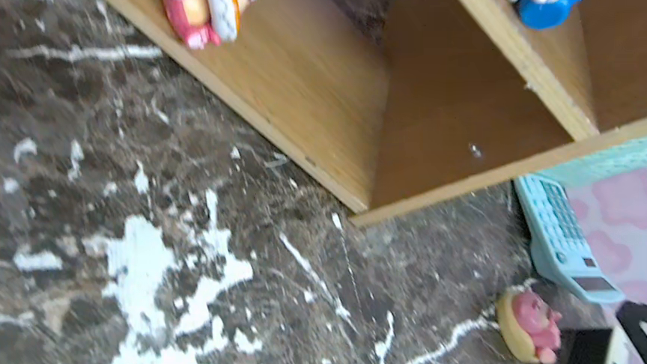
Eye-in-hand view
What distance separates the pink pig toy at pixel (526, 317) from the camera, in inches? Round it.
18 in
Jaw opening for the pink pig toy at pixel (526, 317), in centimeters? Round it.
5 cm
